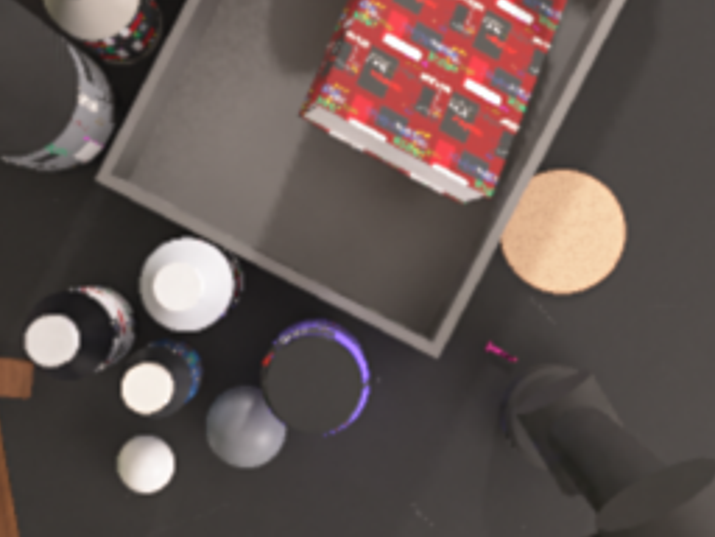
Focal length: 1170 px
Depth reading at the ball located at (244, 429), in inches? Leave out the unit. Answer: 31.8
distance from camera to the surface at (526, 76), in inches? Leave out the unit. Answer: 31.1
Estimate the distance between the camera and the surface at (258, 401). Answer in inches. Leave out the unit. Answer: 32.3
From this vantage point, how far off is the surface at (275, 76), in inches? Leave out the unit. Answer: 33.8
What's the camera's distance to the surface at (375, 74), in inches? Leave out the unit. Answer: 29.5
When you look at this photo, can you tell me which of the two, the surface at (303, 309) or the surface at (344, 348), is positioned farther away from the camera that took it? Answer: surface at (303, 309)
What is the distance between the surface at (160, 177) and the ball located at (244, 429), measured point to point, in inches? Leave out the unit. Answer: 7.7
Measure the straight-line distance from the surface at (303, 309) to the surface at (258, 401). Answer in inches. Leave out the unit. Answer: 3.3
